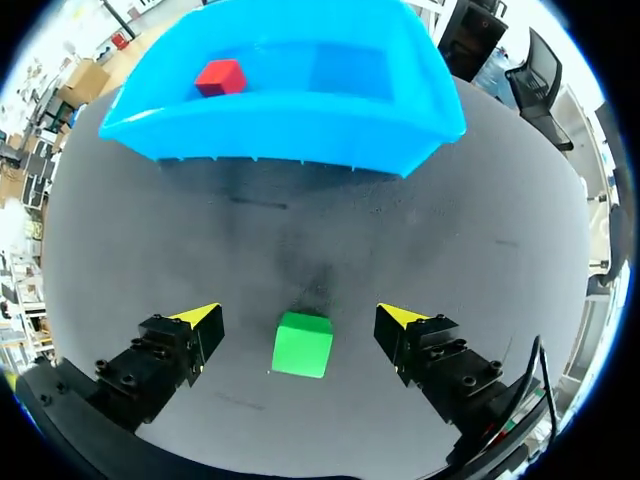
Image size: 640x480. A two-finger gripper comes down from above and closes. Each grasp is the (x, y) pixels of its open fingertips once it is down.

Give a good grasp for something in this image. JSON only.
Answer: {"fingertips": [[263, 330], [345, 344]]}

